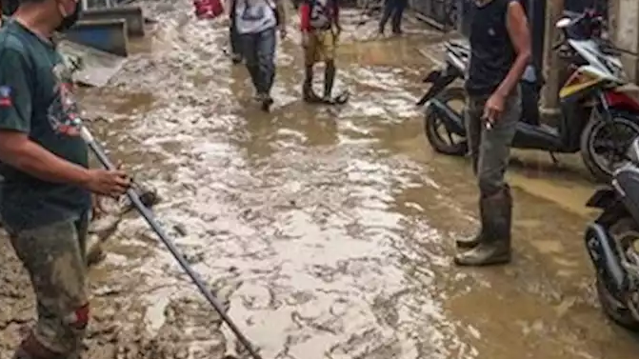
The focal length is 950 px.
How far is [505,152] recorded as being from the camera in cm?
554

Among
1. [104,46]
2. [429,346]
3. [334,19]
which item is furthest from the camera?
[104,46]

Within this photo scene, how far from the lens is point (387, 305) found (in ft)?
16.5

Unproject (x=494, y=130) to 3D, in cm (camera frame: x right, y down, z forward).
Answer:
(97, -27, 548)

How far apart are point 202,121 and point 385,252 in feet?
14.4

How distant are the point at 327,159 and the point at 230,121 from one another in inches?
77.9

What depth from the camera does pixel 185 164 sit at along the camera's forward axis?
7.98m

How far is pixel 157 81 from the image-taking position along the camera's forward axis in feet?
40.8

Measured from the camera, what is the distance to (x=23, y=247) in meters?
3.45

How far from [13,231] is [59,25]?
788 millimetres

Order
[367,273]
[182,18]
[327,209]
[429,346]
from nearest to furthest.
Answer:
1. [429,346]
2. [367,273]
3. [327,209]
4. [182,18]

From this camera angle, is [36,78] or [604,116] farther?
[604,116]

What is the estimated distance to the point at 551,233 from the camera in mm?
6120

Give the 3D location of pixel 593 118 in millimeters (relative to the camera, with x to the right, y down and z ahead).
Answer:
(1960, -436, 7173)

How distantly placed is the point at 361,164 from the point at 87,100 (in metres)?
4.67

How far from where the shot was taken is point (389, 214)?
258 inches

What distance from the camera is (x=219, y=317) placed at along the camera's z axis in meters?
4.83

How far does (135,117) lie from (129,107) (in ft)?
2.27

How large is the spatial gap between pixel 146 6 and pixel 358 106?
1498 cm

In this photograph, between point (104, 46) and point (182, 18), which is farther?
point (182, 18)

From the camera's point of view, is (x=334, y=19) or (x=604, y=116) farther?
(x=334, y=19)

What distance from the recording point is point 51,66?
11.1 ft

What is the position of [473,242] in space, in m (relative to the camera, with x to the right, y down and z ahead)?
(0.90, 0.37, 5.78)
